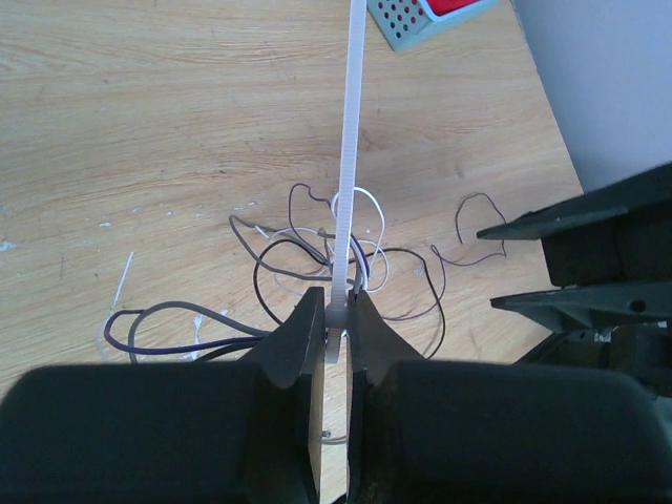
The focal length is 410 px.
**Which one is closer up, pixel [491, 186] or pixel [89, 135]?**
pixel [89, 135]

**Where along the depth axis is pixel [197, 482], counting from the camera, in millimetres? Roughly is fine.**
31 mm

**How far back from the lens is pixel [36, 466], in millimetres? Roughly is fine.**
30 mm

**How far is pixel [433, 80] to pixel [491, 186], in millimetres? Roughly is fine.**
178 mm

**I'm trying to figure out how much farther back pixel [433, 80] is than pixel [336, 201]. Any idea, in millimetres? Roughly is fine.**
126 mm

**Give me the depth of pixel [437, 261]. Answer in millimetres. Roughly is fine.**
526 mm

